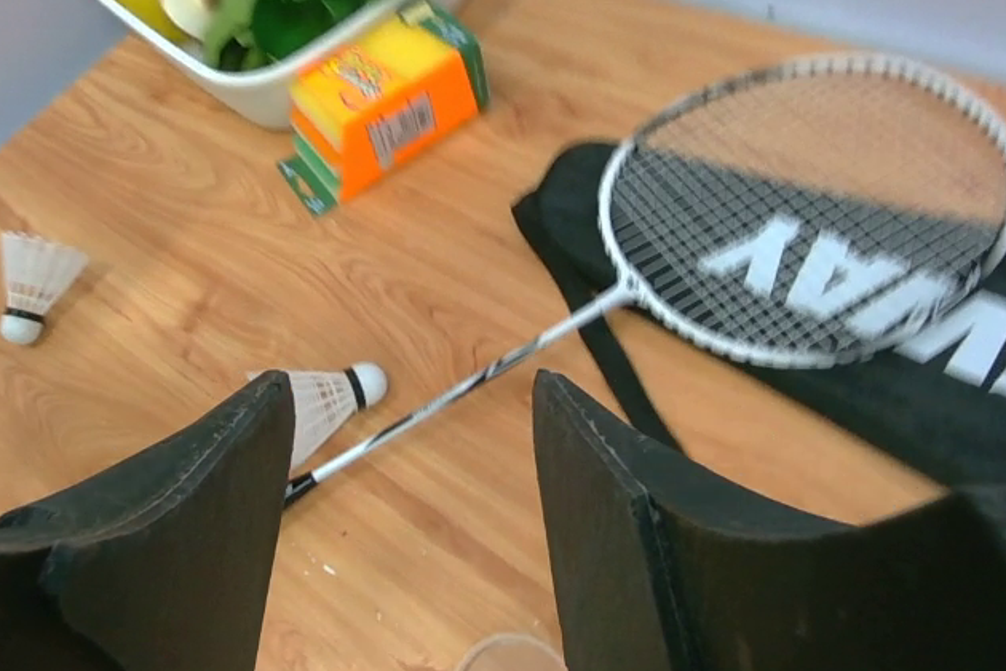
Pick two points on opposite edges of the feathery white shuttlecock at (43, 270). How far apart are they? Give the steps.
True size ≈ 6.9 cm
Edges: (42, 329), (45, 239)
Apparent size = √((45 - 42)² + (329 - 239)²) = 90 px
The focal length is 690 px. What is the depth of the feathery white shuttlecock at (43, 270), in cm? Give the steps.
Distance = focal length × true size / apparent size = 690 × 6.9 / 90 = 52.9 cm
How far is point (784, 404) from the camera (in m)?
0.37
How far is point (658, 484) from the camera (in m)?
0.09
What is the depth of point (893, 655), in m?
0.04
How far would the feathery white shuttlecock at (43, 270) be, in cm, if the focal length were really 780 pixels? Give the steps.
Distance = focal length × true size / apparent size = 780 × 6.9 / 90 = 59.8 cm
